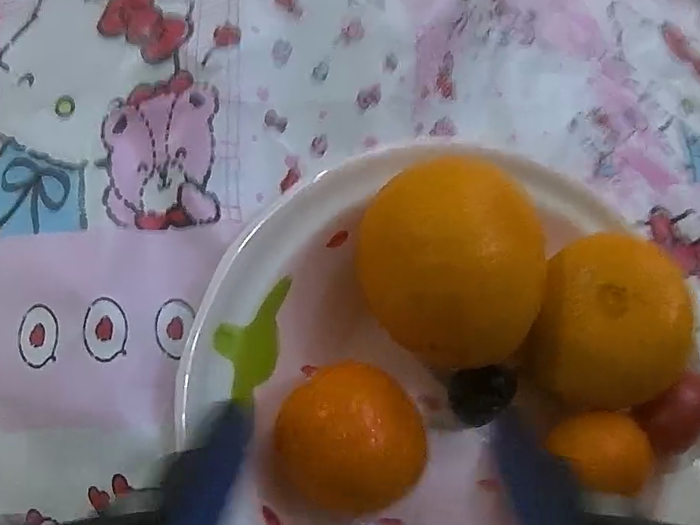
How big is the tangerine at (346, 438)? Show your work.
Physical span ≈ 3.9 cm
Edge pixels: (301, 383), (397, 500)
Span in pixels = √((397 - 301)² + (500 - 383)²) = 151 px
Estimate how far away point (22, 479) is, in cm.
10.2
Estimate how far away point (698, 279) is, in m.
0.183
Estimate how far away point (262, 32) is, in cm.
16.1
